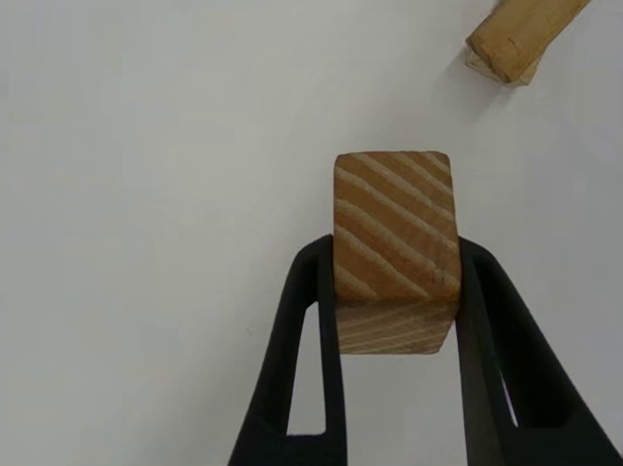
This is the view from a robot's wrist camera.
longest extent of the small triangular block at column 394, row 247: 4.5 cm
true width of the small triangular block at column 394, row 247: 2.4 cm
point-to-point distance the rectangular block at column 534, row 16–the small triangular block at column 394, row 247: 21.8 cm
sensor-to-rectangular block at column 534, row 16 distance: 27.3 cm
